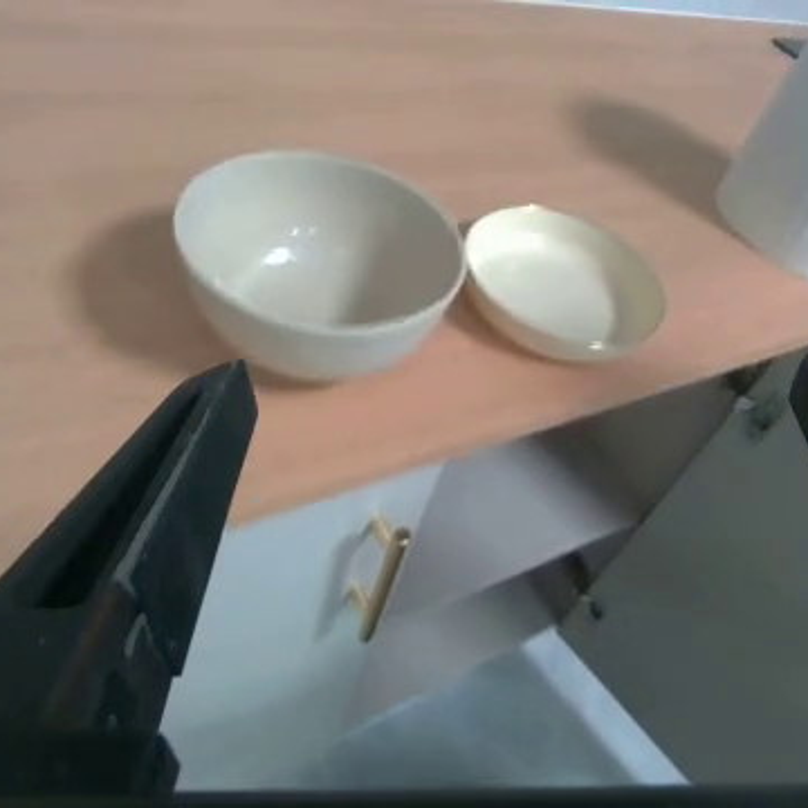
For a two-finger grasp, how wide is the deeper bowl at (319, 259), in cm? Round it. 13 centimeters
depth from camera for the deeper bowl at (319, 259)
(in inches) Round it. 17 inches
